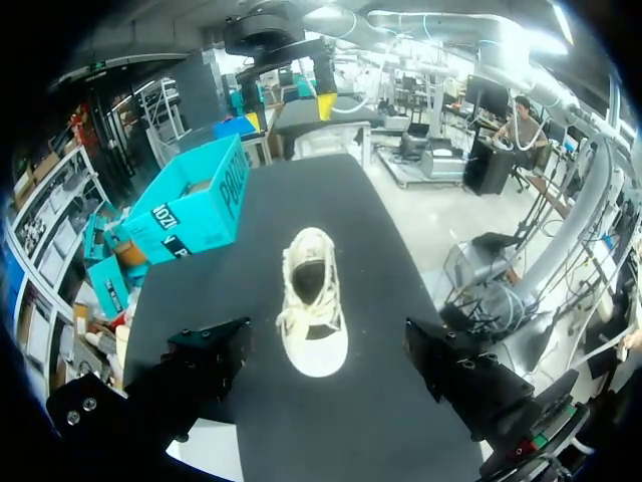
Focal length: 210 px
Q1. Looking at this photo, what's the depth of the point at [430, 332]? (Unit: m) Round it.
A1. 0.08m

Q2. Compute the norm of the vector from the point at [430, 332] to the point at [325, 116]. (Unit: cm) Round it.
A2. 24cm

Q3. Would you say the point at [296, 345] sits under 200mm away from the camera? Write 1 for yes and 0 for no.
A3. 0

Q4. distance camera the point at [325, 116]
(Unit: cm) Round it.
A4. 22cm

